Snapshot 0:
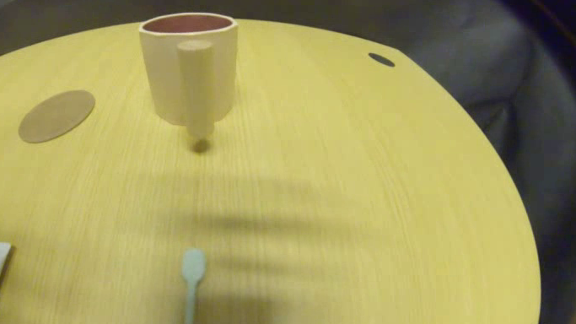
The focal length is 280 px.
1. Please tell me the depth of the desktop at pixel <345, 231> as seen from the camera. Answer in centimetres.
19.3 cm
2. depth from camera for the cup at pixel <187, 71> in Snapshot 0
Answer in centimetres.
15.1 cm
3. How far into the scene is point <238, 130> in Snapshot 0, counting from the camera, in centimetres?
24.1 cm
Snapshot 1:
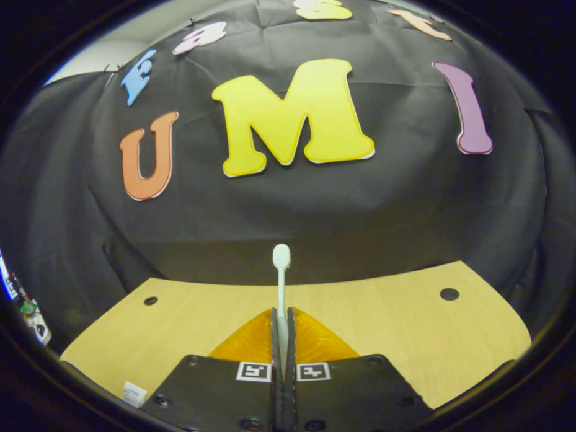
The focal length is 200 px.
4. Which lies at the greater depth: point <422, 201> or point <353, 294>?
point <353, 294>
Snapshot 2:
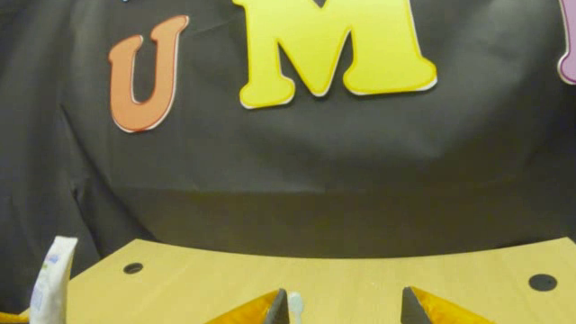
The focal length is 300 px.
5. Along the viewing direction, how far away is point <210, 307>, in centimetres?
43.6 cm
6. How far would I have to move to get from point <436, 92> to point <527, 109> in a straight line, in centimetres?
15.9 cm
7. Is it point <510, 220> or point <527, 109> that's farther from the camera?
point <510, 220>
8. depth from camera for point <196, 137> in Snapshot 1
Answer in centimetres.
44.9 cm
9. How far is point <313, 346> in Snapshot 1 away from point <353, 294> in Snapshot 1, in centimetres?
42.2 cm
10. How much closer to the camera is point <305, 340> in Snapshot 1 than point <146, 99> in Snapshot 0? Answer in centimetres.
15.9 cm
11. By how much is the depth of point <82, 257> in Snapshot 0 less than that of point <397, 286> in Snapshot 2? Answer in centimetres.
29.8 cm
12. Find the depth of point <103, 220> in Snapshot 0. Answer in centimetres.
15.0 cm
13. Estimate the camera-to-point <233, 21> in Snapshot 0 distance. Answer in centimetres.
20.0 cm
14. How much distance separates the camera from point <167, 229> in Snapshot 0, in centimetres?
15.9 cm
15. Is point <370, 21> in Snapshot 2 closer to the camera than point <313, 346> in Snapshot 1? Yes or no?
no
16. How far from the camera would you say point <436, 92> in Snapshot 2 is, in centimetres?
39.1 cm
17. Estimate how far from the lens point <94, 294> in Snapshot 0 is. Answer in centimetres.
11.3 cm
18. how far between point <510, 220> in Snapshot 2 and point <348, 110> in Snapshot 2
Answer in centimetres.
38.6 cm
